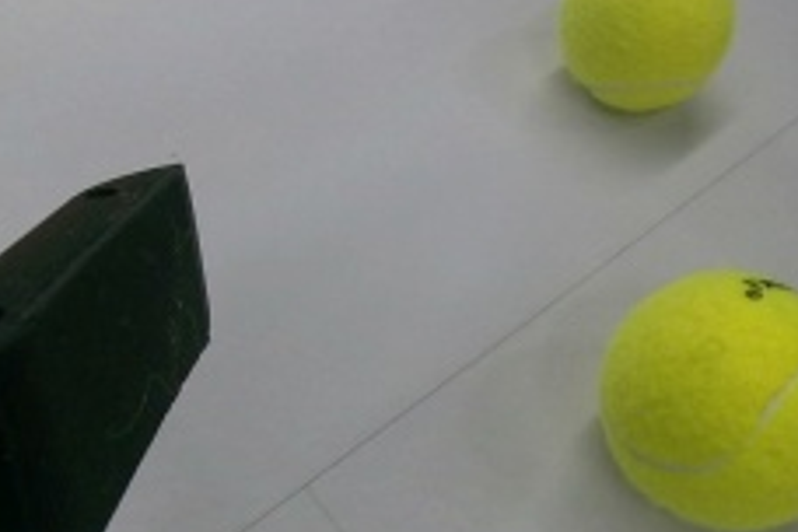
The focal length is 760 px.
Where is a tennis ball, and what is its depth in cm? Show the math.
Position in the image: (733, 376)
Edges: (735, 274), (735, 530)
Size in the image = 530 - 274 = 256 px
Physical size ≈ 6.1 cm
Depth = focal length × physical size / size in the image = 760 × 6.1 / 256 = 18.1 cm
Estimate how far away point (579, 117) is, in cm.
31.1
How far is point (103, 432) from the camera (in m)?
0.074
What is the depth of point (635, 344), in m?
0.188
